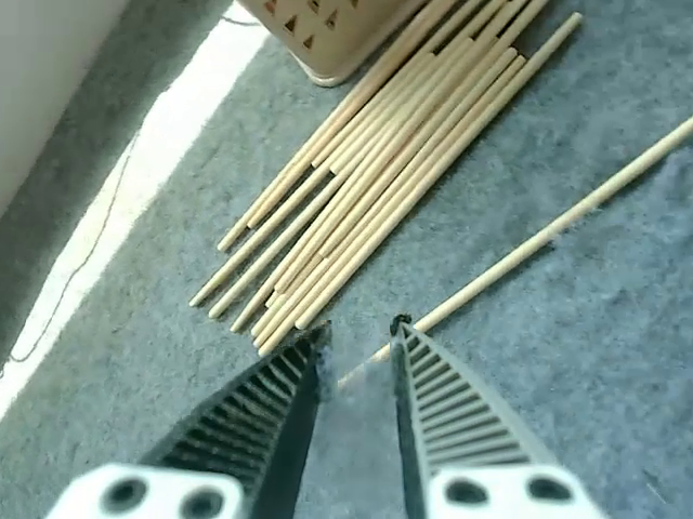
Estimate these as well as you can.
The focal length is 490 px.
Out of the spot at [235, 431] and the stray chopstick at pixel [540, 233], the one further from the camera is the stray chopstick at pixel [540, 233].
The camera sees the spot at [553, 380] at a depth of 19 cm.
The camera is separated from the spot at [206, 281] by 30 cm.
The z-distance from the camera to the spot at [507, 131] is 22 cm.
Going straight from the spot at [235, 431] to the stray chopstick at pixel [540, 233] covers 16 cm.
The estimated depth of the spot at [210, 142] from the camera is 32 cm.
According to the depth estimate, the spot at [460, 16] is 24 cm from the camera.
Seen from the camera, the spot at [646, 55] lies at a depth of 20 cm.
